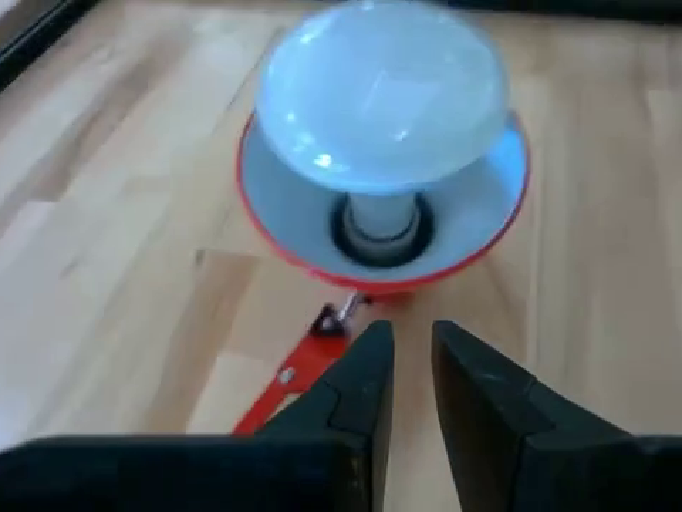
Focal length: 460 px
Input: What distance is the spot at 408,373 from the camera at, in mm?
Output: It's about 275 millimetres away.
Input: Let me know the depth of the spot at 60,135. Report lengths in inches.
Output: It's roughly 17.2 inches from the lens.
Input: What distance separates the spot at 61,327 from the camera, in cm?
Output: The depth is 31.9 centimetres.
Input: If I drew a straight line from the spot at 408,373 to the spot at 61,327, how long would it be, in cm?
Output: That's roughly 23.3 centimetres.
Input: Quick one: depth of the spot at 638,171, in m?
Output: 0.345 metres.
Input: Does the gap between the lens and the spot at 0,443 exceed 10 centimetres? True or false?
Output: True
